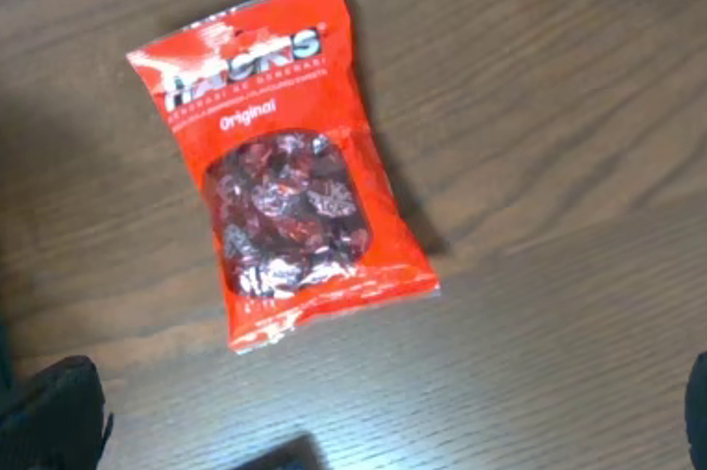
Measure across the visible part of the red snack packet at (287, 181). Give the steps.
Physical size ≈ 16.3 cm
Opposite edges: (229, 9), (331, 312)
Apparent size = sqrt((331 - 229)^2 + (312 - 9)^2) = 320 px
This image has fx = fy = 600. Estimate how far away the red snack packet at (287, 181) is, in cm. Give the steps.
Depth = focal length * physical size / apparent size = 600 * 16.3 / 320 = 30.6 cm
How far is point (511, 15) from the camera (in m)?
0.314
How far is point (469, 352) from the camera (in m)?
0.305
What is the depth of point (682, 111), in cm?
30.0
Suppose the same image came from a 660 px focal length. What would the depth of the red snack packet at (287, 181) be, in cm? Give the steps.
Depth = focal length * physical size / apparent size = 660 * 16.3 / 320 = 33.6 cm
